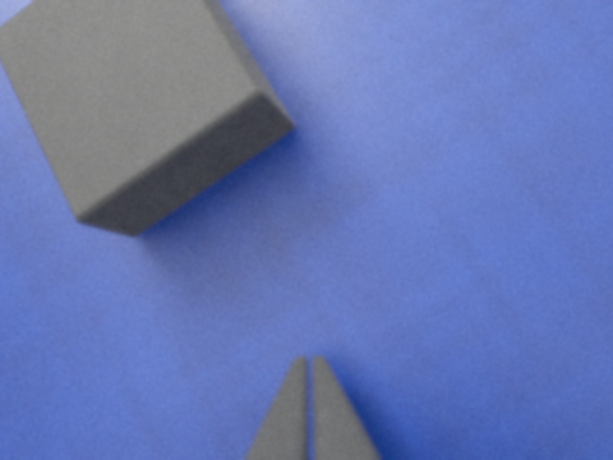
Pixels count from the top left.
### Let me know the depth of the block near (137, 102).
100mm

### Any idea how far point (225, 340) is from the block near (137, 102)?
42mm

### For this image, is point (28, 327) less than 60mm away from the camera? Yes or no?
no

### Does point (225, 340) sit beyond the 50mm mark from the camera? Yes or no?
yes

### what is distance between point (277, 70) and point (114, 191)
37mm

